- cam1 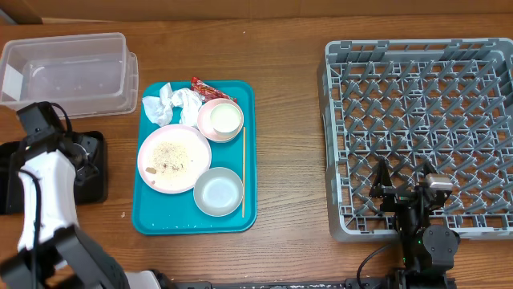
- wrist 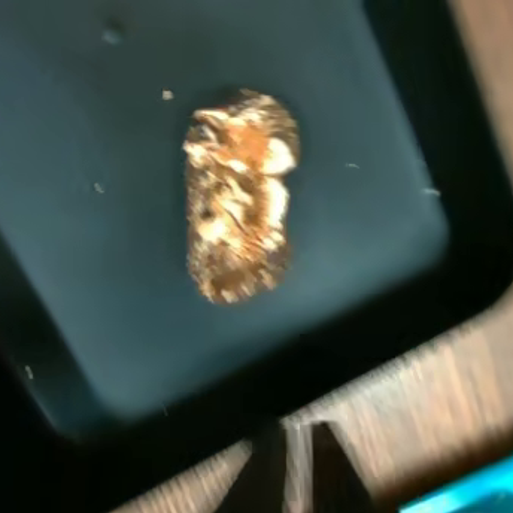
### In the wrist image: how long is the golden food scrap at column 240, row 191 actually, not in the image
7.5 centimetres

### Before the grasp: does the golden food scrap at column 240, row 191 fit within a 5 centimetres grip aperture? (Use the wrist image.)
yes

